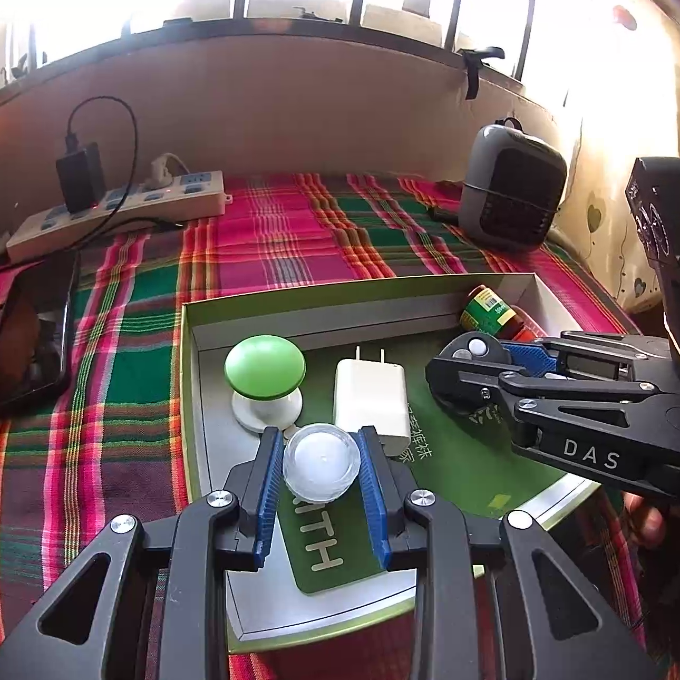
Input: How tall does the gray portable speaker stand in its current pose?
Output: 12.6 centimeters
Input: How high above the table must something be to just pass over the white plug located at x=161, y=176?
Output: 4.8 centimeters
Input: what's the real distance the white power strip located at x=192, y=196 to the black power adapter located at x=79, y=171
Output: 12.7 centimeters
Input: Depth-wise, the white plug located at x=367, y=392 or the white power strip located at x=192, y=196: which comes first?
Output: The white plug
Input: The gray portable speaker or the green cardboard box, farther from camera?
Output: The gray portable speaker
